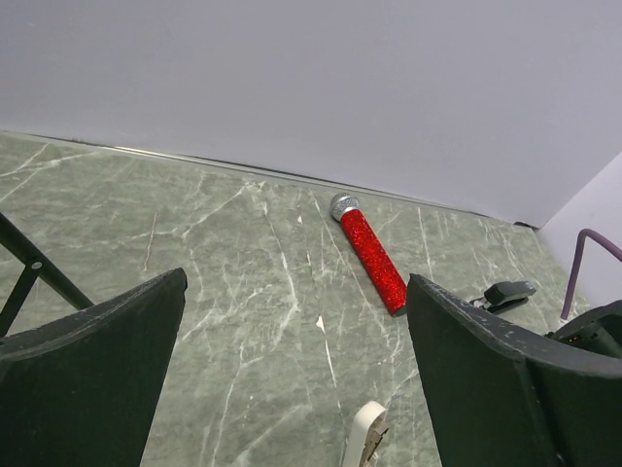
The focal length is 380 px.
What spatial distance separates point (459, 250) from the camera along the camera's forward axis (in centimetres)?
73.2

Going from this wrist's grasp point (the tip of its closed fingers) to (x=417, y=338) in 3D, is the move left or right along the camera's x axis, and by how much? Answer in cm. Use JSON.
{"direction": "right", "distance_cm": 4.3}

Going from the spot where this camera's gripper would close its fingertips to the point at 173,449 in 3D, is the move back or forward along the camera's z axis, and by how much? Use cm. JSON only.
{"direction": "forward", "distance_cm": 19.7}

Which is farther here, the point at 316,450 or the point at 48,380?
the point at 316,450

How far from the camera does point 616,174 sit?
782mm

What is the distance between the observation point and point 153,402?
0.396 feet

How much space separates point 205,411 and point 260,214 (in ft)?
1.028

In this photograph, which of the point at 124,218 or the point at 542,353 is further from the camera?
the point at 124,218

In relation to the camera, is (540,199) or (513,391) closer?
(513,391)

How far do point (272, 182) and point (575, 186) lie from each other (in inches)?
26.84

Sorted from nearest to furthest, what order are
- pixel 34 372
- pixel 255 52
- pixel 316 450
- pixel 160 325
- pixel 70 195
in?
pixel 34 372 < pixel 160 325 < pixel 316 450 < pixel 70 195 < pixel 255 52

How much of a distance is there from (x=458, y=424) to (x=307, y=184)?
0.636 metres

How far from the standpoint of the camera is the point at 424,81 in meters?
0.627

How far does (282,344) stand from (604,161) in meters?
0.792

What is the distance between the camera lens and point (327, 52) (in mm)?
573

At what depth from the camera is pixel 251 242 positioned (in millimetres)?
561

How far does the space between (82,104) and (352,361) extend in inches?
21.37

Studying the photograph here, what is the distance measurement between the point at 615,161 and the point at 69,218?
1.009 m

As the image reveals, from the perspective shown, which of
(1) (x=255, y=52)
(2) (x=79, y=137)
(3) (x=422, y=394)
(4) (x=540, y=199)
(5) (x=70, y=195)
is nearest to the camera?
(3) (x=422, y=394)

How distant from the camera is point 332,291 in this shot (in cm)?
54.8

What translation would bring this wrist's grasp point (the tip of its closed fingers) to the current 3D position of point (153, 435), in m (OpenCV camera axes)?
(-0.139, 0.167, 0.199)

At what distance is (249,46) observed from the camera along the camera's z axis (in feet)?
1.806

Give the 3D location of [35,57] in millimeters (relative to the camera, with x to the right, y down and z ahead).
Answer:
(-377, -245, 517)

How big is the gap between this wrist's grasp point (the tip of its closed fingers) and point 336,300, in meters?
0.399

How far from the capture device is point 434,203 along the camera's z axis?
833 mm

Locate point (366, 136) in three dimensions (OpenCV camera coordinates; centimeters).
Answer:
(10.4, -18.1, 69.3)

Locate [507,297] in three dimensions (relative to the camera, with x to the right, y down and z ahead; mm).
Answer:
(309, 95, 589)
